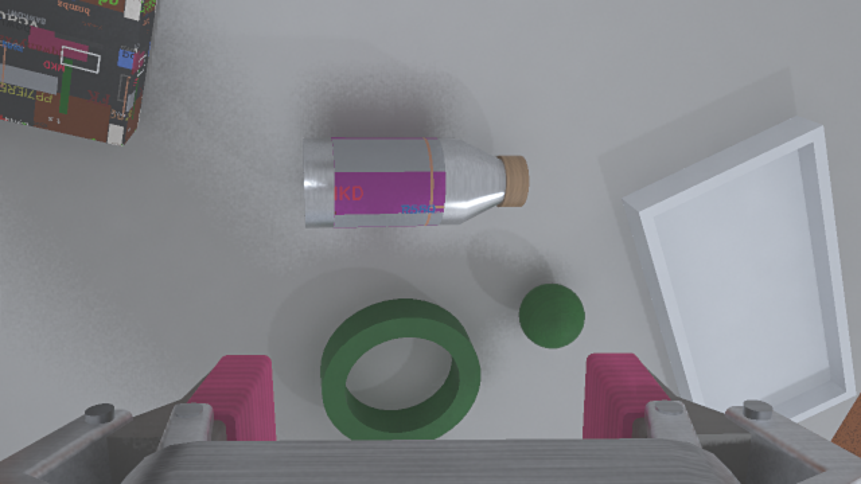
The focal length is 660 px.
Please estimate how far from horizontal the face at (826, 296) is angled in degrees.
89
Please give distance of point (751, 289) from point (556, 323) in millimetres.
165
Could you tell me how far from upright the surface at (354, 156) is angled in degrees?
36
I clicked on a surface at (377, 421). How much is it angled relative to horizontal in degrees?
90
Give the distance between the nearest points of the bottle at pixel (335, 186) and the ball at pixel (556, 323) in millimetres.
66
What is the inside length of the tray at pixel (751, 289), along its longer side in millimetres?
225
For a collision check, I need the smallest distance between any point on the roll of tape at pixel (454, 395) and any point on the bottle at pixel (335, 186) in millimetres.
64
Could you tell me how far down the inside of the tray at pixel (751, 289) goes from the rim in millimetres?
16
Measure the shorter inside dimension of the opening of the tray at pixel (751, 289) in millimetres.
111
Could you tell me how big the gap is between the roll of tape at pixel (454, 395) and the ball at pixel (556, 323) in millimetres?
34
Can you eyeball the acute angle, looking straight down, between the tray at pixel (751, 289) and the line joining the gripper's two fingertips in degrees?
67
